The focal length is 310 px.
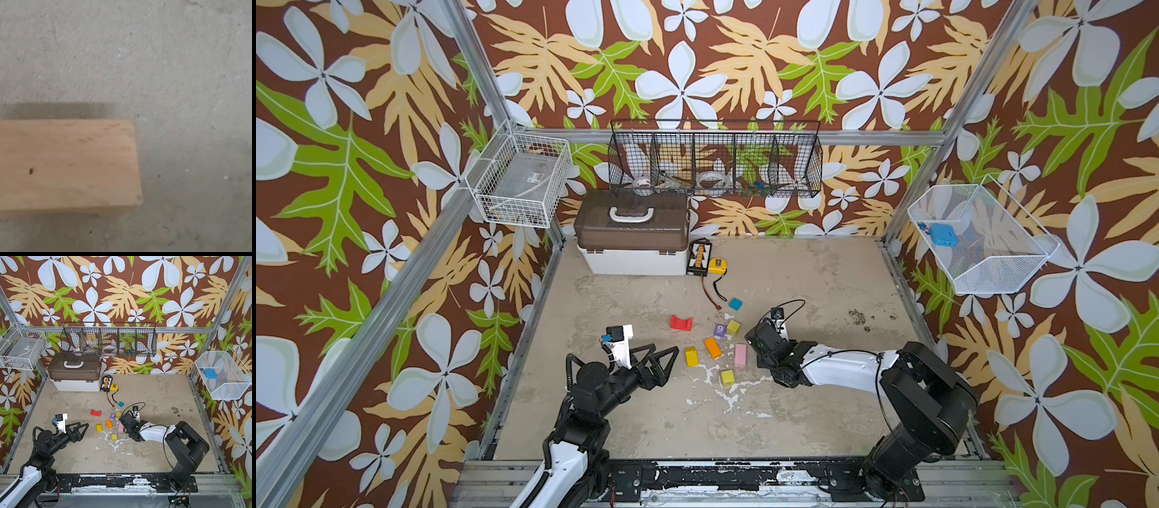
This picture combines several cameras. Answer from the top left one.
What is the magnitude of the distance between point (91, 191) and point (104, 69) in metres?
0.071

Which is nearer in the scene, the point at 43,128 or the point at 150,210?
the point at 43,128

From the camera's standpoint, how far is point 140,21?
171 millimetres

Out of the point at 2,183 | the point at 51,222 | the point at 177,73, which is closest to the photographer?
the point at 2,183

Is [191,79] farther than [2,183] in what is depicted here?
Yes

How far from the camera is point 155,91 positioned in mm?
158

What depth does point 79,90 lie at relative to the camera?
0.480 ft

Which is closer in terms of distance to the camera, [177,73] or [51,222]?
[51,222]

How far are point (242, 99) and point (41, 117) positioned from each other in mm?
99

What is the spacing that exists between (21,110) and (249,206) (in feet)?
0.360

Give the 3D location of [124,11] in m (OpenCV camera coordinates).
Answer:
(-0.003, -0.053, 0.170)

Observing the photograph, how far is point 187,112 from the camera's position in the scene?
0.159m

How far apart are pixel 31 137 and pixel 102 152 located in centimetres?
2.5

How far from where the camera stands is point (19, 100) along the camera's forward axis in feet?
0.444

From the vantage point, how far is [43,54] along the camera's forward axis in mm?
147

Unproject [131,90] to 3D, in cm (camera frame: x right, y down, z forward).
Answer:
(0.1, -1.5, 15.4)

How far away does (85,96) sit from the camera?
0.146 m

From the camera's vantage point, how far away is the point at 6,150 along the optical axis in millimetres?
96

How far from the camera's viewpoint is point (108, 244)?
0.408 feet

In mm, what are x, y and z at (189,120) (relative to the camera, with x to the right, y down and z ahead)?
(28, -1, 158)

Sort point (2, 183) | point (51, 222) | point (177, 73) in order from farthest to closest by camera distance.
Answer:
point (177, 73) > point (51, 222) > point (2, 183)

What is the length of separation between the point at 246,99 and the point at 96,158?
0.317 ft
